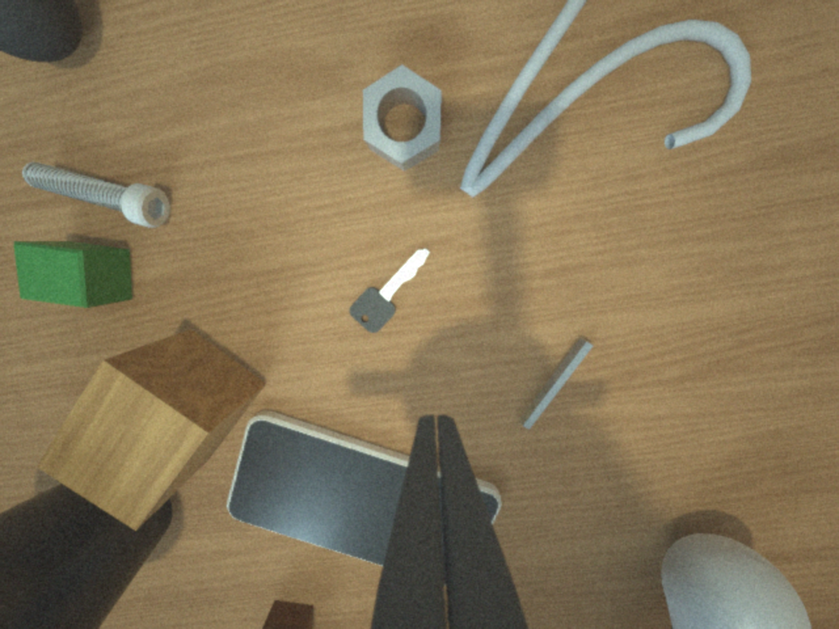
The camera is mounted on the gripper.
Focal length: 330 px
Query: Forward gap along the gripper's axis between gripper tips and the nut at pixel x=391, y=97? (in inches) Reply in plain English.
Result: 4.1 inches along the approach axis.
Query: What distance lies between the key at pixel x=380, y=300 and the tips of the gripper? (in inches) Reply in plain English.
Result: About 3.1 inches.
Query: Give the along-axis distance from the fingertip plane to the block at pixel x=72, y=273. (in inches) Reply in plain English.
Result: Still 2.6 inches.
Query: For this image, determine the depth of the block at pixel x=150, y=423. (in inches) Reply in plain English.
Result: About 5.4 inches from the camera.
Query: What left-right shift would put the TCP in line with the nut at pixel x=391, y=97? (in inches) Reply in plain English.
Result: Close to 0.7 inches to the left.
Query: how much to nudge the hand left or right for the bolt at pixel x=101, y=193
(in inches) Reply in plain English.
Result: Estimate: 5.9 inches to the left.
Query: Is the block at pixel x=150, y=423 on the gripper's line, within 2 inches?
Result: No.
